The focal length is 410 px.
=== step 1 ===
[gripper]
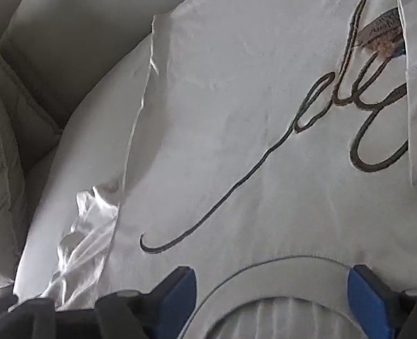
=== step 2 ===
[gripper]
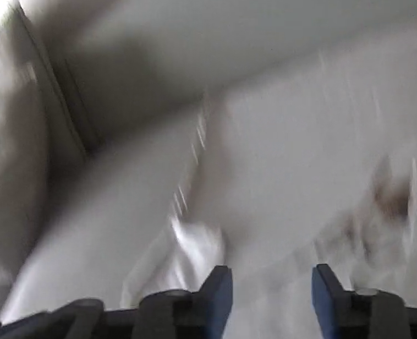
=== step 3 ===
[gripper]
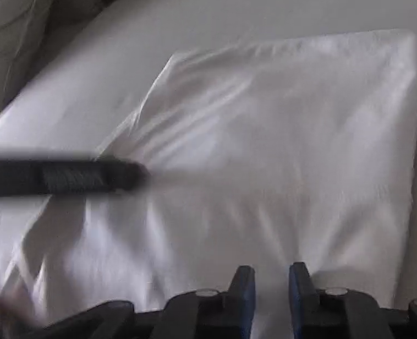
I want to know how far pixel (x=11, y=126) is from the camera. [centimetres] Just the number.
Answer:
52.9
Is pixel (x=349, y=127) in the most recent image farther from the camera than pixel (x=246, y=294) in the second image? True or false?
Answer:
false
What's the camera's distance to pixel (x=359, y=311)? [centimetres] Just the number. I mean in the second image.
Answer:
8.9
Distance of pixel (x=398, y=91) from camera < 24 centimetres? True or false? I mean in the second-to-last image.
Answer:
false
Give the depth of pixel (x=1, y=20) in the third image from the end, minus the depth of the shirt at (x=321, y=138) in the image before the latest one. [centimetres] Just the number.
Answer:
46.2
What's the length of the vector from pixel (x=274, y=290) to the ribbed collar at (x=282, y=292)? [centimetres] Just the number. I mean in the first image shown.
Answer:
0.6
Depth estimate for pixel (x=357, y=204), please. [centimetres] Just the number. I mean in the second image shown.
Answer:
36.2
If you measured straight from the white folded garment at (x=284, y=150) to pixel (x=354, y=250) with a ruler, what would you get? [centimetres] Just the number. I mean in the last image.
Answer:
7.7
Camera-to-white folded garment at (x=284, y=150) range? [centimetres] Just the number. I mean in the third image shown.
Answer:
21.6
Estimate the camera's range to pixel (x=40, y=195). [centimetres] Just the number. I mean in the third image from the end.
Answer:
76.3
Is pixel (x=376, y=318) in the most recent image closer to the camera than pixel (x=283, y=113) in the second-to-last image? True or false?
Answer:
true
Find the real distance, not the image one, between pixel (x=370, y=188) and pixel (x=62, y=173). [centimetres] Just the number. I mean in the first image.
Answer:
59.2
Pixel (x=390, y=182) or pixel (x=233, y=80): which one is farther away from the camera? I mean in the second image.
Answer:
pixel (x=233, y=80)
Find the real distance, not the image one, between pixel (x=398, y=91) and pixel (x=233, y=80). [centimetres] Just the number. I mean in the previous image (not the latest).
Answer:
35.6
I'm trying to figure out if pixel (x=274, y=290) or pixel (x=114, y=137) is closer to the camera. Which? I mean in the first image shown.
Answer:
pixel (x=274, y=290)
